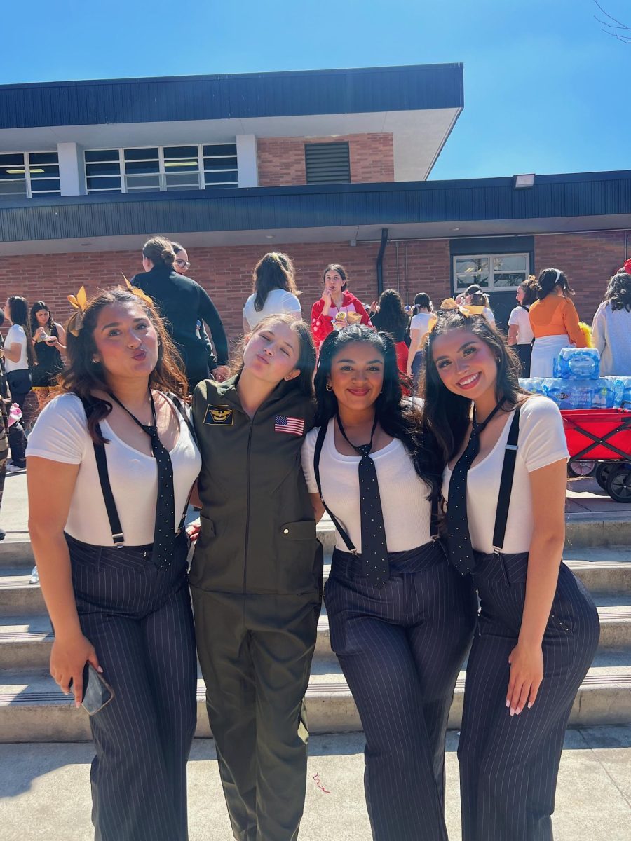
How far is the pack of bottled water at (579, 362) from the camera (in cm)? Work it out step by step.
Edge pixels: (554, 364), (600, 364)
True size ≈ 34.6 cm
Size in pixels = 600 - 554 = 46 px
Focal length ≈ 630 px
Depth = focal length × true size / size in pixels = 630 × 34.6 / 46 = 473.9 cm
